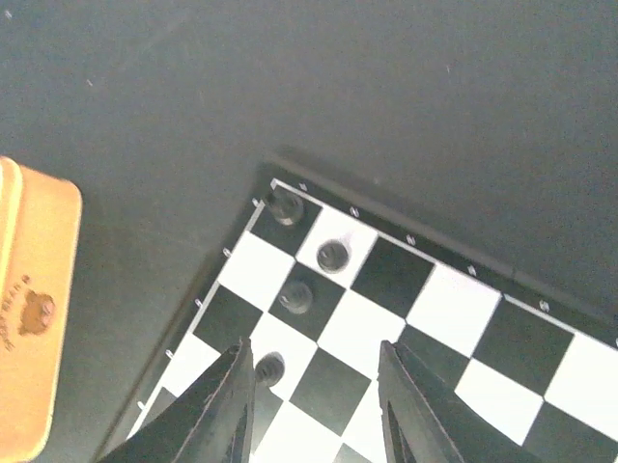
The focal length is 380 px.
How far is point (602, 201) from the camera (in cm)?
18.3
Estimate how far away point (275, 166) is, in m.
0.211
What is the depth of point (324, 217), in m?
0.199
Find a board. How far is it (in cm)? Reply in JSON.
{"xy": [531, 362], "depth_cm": 16.4}
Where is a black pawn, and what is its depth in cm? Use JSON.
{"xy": [333, 256], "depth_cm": 18.9}
